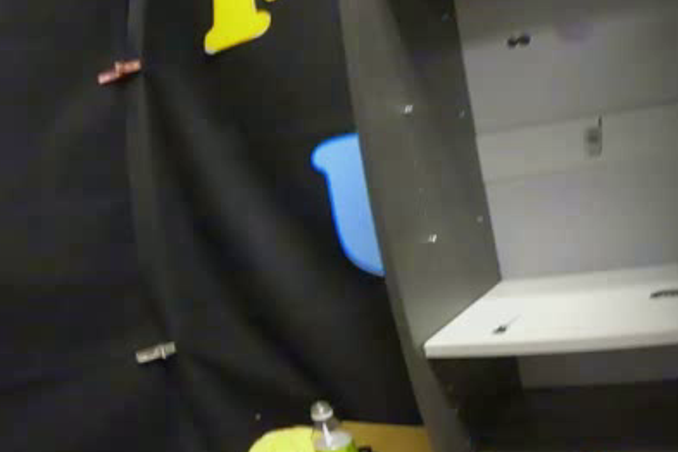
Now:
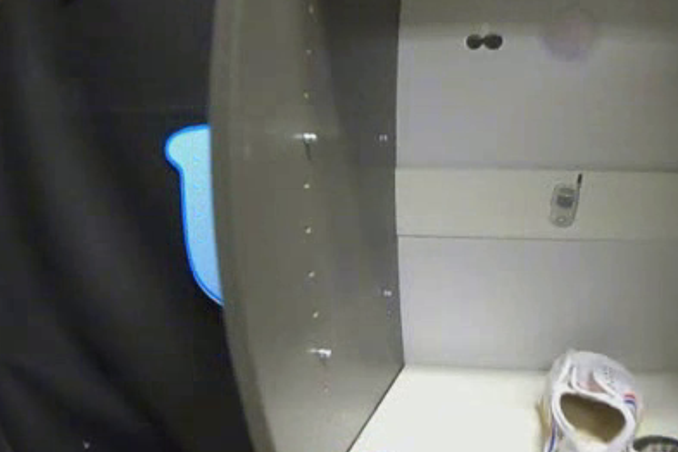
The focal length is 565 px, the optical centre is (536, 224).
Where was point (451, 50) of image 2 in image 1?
[497, 51]
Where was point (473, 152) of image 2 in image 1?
[526, 116]
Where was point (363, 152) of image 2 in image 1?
[450, 131]
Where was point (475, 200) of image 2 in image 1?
[533, 149]
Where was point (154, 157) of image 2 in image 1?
[304, 169]
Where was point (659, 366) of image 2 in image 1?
out of view
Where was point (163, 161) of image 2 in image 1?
[311, 170]
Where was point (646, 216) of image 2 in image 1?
[657, 141]
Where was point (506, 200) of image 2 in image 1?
[554, 145]
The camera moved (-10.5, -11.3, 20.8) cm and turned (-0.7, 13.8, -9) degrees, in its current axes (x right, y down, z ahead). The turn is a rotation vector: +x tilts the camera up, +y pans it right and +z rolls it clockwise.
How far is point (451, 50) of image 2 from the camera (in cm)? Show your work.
In image 1: (497, 51)
Lens distortion: too large to triangulate
Depth by eye ~ 51.7 cm
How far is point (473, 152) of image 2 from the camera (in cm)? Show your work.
In image 1: (526, 116)
Lens distortion: too large to triangulate
Depth by eye ~ 53.4 cm
